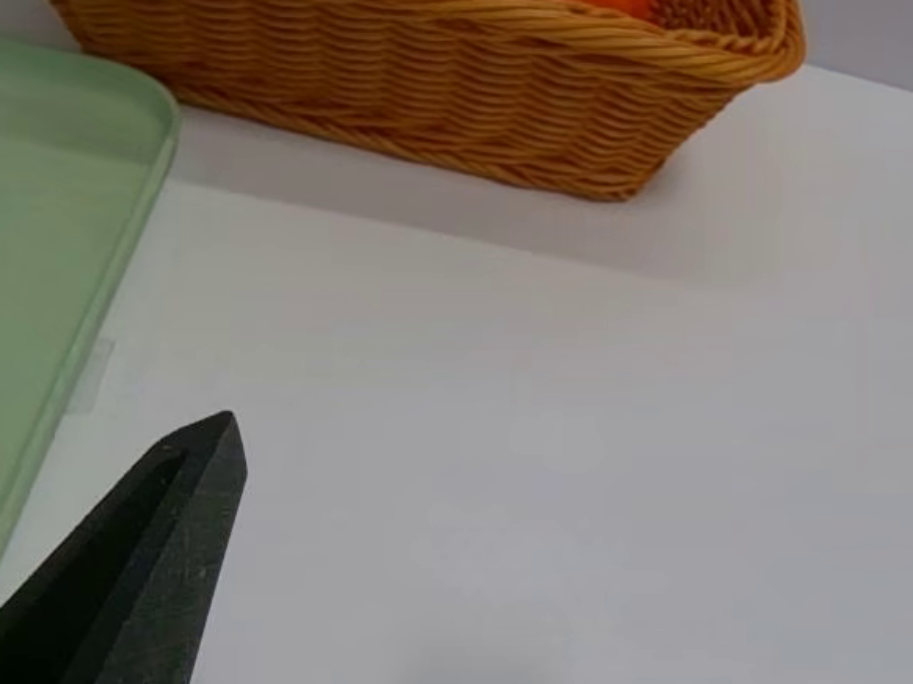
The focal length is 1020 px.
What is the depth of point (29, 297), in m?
0.31
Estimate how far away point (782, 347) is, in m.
0.40
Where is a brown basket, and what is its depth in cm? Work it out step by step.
Location: (353, 44)
Opposite edges: (112, 58), (802, 58)
Size in pixels = 802 − 112 = 690 px
Actual size ≈ 25.3 cm
Distance from the camera = focal length × actual size ÷ size in pixels = 1020 × 25.3 ÷ 690 = 37.4 cm
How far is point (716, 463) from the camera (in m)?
0.35
